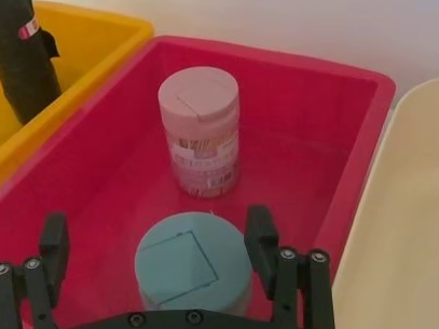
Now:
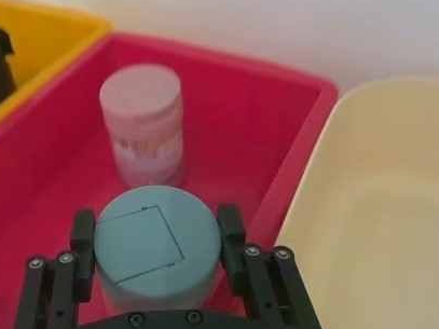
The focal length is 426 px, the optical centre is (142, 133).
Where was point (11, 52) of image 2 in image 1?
[56, 55]
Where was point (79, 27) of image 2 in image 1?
[121, 29]
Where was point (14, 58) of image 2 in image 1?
[59, 61]
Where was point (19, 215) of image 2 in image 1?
[71, 211]
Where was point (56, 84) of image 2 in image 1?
[104, 84]
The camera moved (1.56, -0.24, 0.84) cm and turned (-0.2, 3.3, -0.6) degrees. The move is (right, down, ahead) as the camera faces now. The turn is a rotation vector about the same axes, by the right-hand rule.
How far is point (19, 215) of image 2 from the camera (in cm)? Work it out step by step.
Match in image 1: (71, 211)
Lens distortion: small
Without the rotation = (71, 211) rotated by (0.2, -3.3, 0.6) degrees = (45, 209)
Shift in x = 45 − 19 = 26 px
Pixels from centre = 45 − 142 = -97 px
Depth = (focal length × move right − pixels from centre × move ahead) / shift = (426 × 1.56 − (-97) × 0.84) / 26 = (664.56 − (-81.48)) / 26 = 746.04 / 26 = 28.7 cm
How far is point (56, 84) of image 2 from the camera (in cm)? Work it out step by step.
Match in image 1: (104, 84)
Lens distortion: small
Without the rotation = (104, 84) rotated by (0.2, -3.3, 0.6) degrees = (80, 82)
Shift in x = 80 − 56 = 24 px
Pixels from centre = 80 − 142 = -62 px
Depth = (focal length × move right − pixels from centre × move ahead) / shift = (426 × 1.56 − (-62) × 0.84) / 24 = (664.56 − (-52.08)) / 24 = 716.64 / 24 = 29.9 cm
